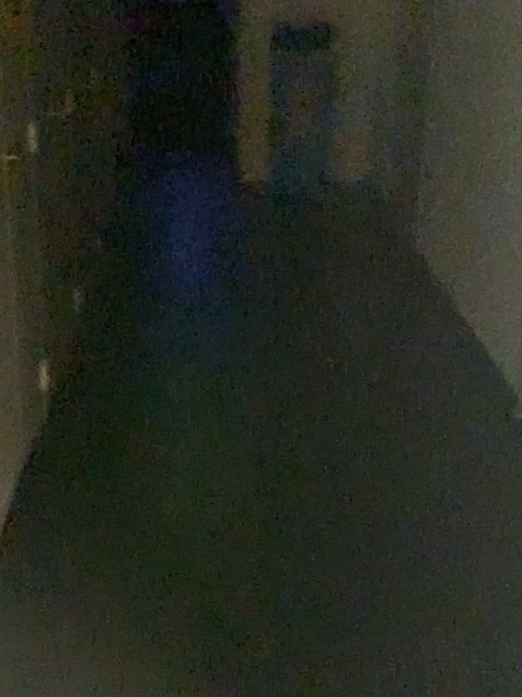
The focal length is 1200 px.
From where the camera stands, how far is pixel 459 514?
136 inches

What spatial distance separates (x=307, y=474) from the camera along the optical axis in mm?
3697

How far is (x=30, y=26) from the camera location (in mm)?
3923

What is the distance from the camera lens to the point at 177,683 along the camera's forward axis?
2594 millimetres

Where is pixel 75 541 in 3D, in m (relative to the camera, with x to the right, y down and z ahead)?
(-0.50, 0.53, 3.23)

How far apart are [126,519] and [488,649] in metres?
1.12

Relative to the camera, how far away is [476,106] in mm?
4600

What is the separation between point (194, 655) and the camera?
8.87 ft

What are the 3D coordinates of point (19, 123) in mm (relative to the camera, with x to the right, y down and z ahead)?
(-736, -682, 3677)

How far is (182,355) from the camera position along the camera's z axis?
485 centimetres

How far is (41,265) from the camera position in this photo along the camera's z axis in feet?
13.3

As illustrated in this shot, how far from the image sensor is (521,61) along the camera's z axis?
13.8 feet

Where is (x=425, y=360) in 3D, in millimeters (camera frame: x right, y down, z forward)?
(635, 52, 4730)
